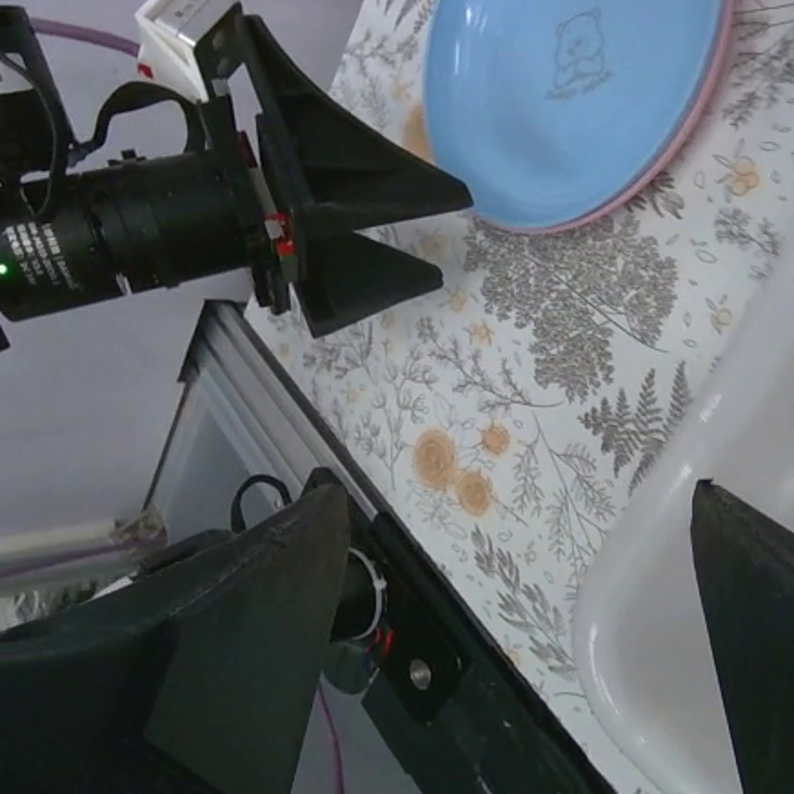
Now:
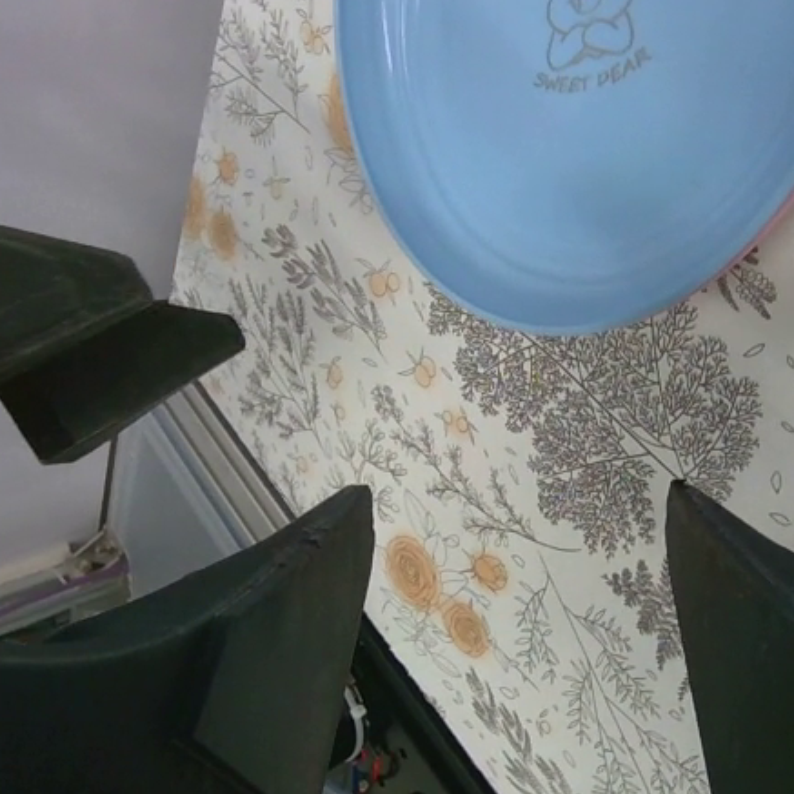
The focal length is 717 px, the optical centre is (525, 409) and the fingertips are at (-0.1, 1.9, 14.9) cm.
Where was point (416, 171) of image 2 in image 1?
[469, 155]
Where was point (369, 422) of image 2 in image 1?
[412, 347]
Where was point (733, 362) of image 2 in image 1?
[660, 249]
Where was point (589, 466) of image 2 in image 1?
[571, 339]
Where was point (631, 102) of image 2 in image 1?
[601, 100]
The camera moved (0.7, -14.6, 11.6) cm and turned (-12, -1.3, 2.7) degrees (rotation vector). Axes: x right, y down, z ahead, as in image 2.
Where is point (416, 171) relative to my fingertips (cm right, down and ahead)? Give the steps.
In image 1: (469, 155)
Lens distortion: small
Without the rotation = (469, 155) rotated by (12, 1.3, -2.7) degrees = (463, -27)
Parallax in y = -27 - 171 = -198 px
Pixels from centre = -27 - 409 = -436 px
Depth = (focal length · move down - pixels from centre · move ahead) / parallax = (717 · (-14.6) - (-436) · 11.6) / (-198) = (-10468.2 - (-5057.6)) / (-198) = -5410.6 / (-198) = 27.3 cm
Right of the camera = (x - centre x) · depth / focal length = (416 - 525) · 27.3 / 717 = -4.2 cm
Down from the camera = (y - centre y) · depth / focal length = (171 - 409) · 27.3 / 717 = -9.1 cm
From the fingertips = (right, down, depth) - fingertips = (-4.2, -9.1, 27.3) - (-0.1, 1.9, 14.9) = (-4.1, -11.0, 12.4) cm
Would closing now pinch that exact spot? no
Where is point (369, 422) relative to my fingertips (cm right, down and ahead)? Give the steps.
In image 1: (412, 347)
Lens distortion: small
Without the rotation = (412, 347) rotated by (12, 1.3, -2.7) degrees = (418, 196)
Parallax in y = 196 - 422 = -226 px
Pixels from centre = 196 - 409 = -213 px
Depth = (focal length · move down - pixels from centre · move ahead) / parallax = (717 · (-14.6) - (-213) · 11.6) / (-226) = (-10468.2 - (-2470.8)) / (-226) = -7997.4 / (-226) = 35.4 cm
Right of the camera = (x - centre x) · depth / focal length = (369 - 525) · 35.4 / 717 = -7.7 cm
Down from the camera = (y - centre y) · depth / focal length = (422 - 409) · 35.4 / 717 = 0.6 cm
From the fingertips = (right, down, depth) - fingertips = (-7.7, 0.6, 35.4) - (-0.1, 1.9, 14.9) = (-7.6, -1.3, 20.5) cm
Would closing now pinch that exact spot? no
